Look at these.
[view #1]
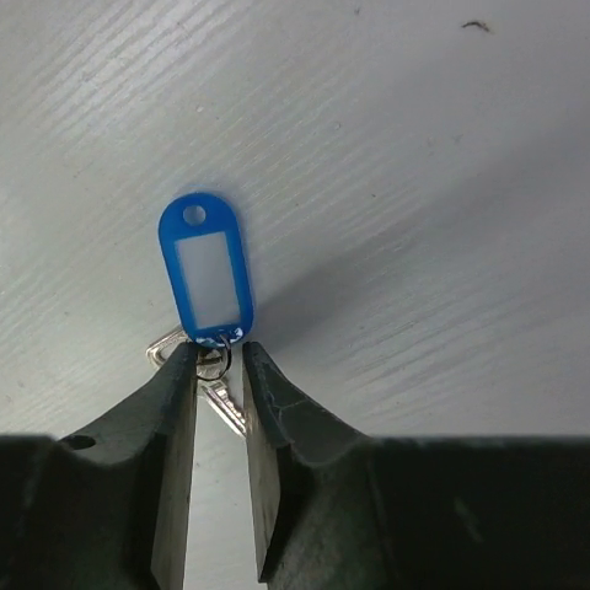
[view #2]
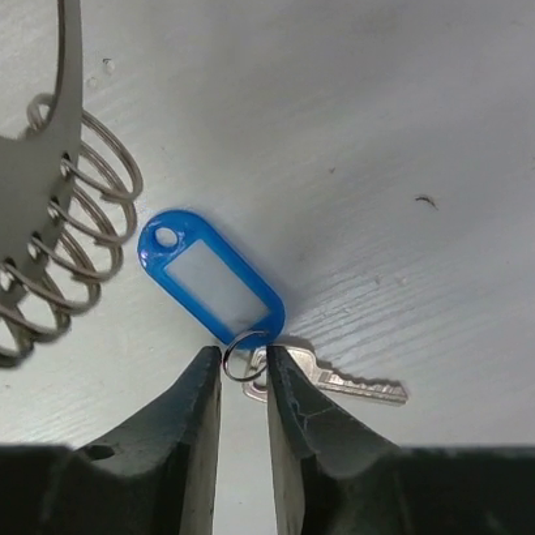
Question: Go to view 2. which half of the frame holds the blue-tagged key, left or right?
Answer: left

